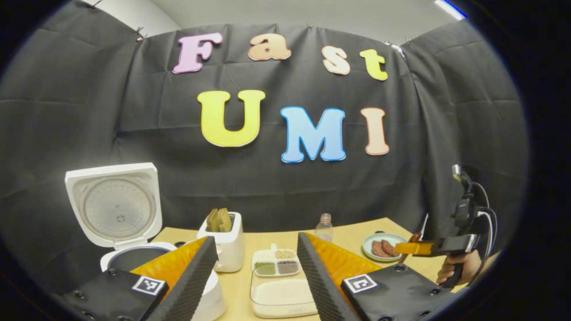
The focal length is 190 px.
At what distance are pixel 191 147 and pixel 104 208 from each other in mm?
635

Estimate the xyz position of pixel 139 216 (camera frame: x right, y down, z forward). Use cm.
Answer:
(-40.4, 18.6, 37.6)

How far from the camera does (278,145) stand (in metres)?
0.951

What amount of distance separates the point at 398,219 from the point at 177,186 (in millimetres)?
1492

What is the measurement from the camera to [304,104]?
3.161ft

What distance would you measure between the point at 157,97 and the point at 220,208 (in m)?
0.815

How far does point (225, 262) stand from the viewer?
50.0 centimetres

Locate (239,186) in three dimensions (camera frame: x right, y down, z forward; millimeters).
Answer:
(-238, 160, 936)

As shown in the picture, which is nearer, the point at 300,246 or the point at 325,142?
the point at 300,246

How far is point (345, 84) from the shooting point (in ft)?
3.260

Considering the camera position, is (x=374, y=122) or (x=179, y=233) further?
(x=374, y=122)

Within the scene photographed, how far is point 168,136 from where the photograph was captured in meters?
0.831

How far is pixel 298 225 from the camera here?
1016 mm

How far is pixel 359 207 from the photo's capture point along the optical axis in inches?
42.00

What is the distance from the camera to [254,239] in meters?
0.794

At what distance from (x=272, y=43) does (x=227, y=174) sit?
3.041ft

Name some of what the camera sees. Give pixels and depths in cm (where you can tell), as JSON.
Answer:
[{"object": "white rice cooker", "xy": [207, 305]}, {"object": "white toaster", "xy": [224, 242], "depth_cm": 49.0}]

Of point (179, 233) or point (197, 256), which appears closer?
point (197, 256)
